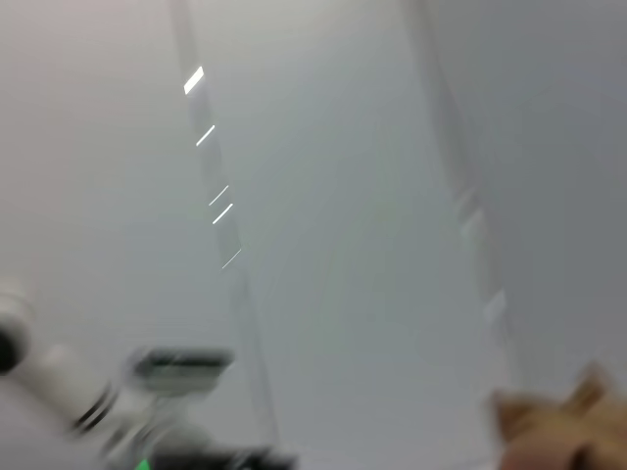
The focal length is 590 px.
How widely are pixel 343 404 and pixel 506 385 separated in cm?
25.9

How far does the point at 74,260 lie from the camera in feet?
2.68

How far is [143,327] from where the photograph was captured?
826 millimetres

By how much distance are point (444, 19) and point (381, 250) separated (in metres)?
0.38

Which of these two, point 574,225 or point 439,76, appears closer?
point 574,225

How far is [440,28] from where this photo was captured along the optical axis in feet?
3.14

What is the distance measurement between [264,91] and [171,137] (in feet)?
0.51

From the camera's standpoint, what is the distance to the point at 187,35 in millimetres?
881

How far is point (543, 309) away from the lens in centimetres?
86.6

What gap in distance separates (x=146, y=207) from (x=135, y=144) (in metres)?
0.09

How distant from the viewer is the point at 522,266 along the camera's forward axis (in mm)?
883

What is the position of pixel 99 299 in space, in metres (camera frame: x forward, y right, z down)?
(0.818, -0.302, 0.086)

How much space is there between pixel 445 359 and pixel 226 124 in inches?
19.03

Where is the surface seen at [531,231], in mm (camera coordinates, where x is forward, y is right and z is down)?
(849, 301, -7)

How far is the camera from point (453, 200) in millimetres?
936

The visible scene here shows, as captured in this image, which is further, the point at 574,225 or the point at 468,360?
the point at 468,360

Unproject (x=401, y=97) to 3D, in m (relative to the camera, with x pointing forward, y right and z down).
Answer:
(0.938, 0.128, -0.220)

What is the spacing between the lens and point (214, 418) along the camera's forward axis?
2.735ft

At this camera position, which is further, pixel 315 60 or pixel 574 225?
pixel 315 60

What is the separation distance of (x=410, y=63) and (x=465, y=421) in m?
0.56

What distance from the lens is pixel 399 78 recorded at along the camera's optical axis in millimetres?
941
